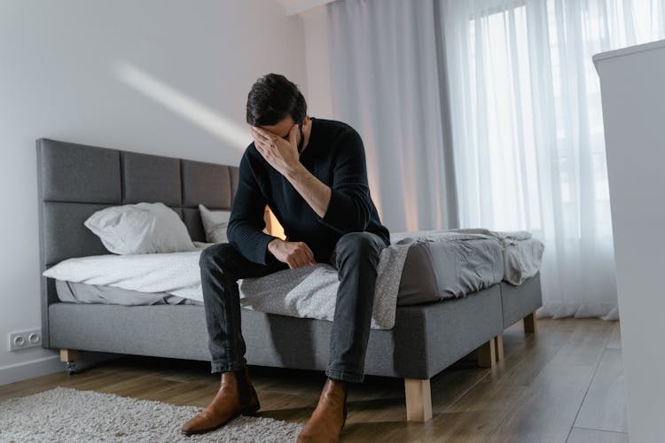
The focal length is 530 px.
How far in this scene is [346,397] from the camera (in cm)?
147

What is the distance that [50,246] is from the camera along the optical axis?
101 inches

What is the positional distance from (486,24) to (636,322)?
11.4 feet

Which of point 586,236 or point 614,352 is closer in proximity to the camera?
point 614,352

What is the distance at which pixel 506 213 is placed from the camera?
3764mm

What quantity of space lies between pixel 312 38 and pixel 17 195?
121 inches

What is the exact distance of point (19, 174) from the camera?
2.54 meters

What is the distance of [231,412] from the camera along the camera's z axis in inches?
63.0

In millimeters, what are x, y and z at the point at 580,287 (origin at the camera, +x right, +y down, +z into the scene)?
(1616, 431, 3463)

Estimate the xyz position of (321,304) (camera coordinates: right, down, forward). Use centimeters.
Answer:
(-4, 27, 172)

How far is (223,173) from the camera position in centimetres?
365

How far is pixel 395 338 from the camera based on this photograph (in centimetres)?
161

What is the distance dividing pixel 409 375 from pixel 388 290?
0.26 m

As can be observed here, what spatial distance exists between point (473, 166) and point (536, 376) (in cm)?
215

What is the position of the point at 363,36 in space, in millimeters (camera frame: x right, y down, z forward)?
(264, -1550, 4453)

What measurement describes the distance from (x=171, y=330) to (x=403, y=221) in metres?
2.42

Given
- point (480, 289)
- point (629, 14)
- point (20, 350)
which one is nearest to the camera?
point (480, 289)

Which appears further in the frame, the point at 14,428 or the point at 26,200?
the point at 26,200

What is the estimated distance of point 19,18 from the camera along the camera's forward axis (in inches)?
103

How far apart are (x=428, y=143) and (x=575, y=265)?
4.55ft

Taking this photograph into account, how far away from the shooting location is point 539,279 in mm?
3098

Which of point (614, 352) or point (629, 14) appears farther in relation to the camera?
point (629, 14)

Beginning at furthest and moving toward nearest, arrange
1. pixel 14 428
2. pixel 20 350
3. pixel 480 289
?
pixel 20 350, pixel 480 289, pixel 14 428
